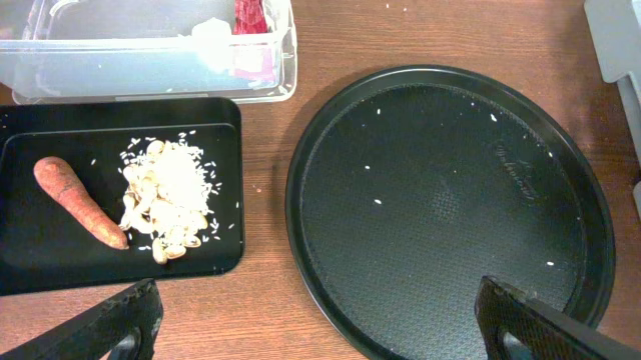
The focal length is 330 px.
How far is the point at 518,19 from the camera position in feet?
1.60

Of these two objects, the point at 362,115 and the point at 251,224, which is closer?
the point at 251,224

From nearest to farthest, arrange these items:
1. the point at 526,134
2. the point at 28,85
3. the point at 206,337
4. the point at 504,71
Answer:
the point at 206,337 → the point at 28,85 → the point at 526,134 → the point at 504,71

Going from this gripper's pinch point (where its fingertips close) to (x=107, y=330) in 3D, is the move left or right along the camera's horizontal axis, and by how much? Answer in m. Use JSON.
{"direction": "left", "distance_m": 0.047}

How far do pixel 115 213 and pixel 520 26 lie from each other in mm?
597

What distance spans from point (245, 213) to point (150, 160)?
0.12m

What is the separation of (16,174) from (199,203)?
0.20 meters

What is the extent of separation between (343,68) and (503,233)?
0.919 ft

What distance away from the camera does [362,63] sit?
17.02 inches

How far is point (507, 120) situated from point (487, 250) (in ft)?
0.57

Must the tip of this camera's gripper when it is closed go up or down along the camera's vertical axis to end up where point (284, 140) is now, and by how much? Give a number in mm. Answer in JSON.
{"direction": "up", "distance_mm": 82}

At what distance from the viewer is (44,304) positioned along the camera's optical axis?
30.3 cm

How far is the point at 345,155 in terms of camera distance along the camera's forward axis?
1.248 feet

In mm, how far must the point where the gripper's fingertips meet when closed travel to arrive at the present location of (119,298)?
51

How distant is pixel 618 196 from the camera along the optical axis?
39.9 cm

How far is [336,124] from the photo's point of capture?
39.2 centimetres

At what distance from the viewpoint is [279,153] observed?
1.238ft

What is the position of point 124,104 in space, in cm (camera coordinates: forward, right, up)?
(35.0, -21.4, 8.3)

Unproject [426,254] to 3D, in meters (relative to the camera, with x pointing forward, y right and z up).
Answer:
(0.351, 0.113, -0.079)

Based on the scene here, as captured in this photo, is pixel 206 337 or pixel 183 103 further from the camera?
pixel 183 103

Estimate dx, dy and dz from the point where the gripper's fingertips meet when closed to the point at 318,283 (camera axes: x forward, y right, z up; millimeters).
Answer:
(232, -2, -69)

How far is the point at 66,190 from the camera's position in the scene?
31.3cm

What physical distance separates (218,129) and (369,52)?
0.23 metres

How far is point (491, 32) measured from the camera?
1.556 feet

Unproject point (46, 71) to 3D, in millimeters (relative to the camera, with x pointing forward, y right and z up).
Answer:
(318, -272, 109)

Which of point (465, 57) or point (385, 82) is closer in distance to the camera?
point (385, 82)

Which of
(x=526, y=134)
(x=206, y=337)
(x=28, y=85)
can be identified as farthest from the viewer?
(x=526, y=134)
